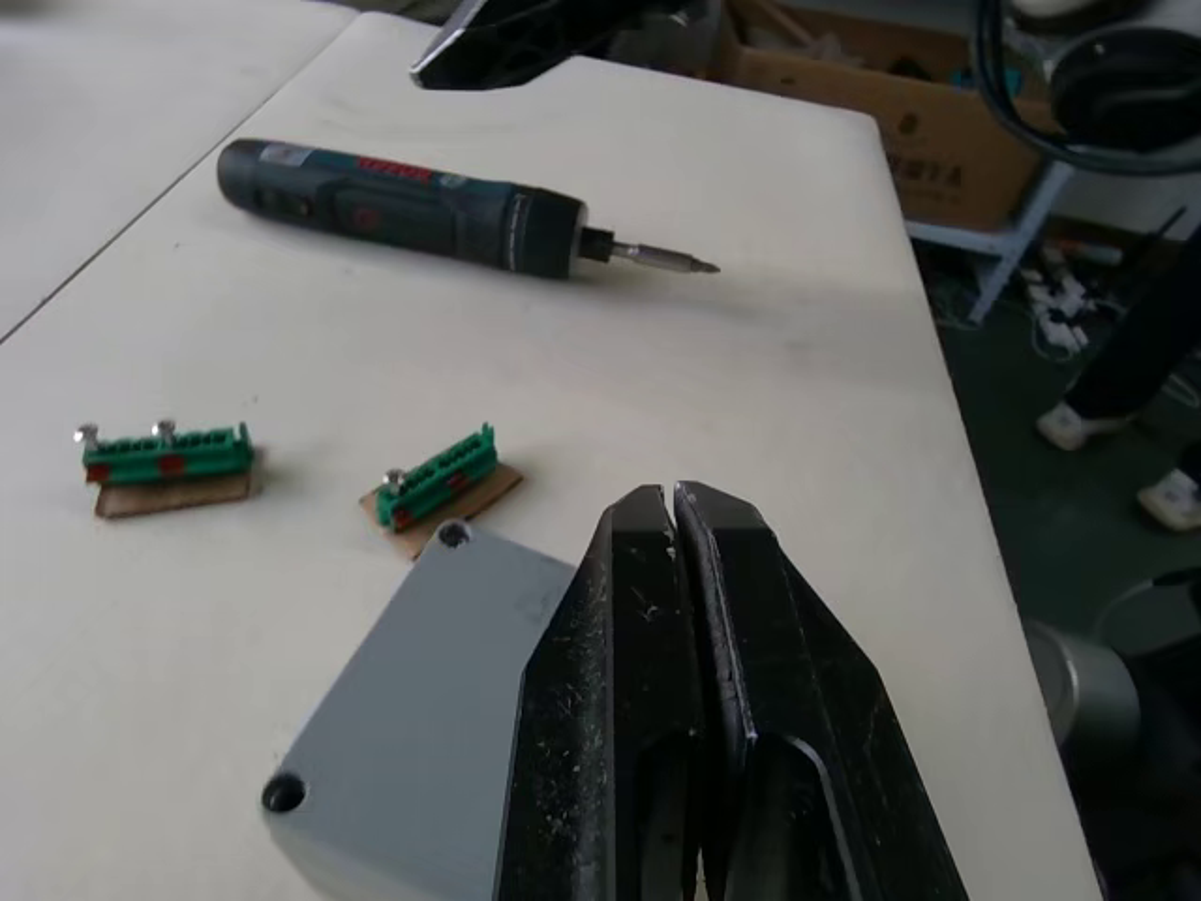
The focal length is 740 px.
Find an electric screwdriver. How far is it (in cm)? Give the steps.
Pixel: (404, 201)
Opposite edges: (218, 170), (712, 265)
Apparent size = sqrt((712 - 218)^2 + (265 - 170)^2) = 503 px
Actual size: about 23.5 cm
Depth = focal length * actual size / apparent size = 740 * 23.5 / 503 = 34.6 cm
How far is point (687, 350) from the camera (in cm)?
33.7
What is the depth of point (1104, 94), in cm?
26.0
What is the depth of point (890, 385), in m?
0.344
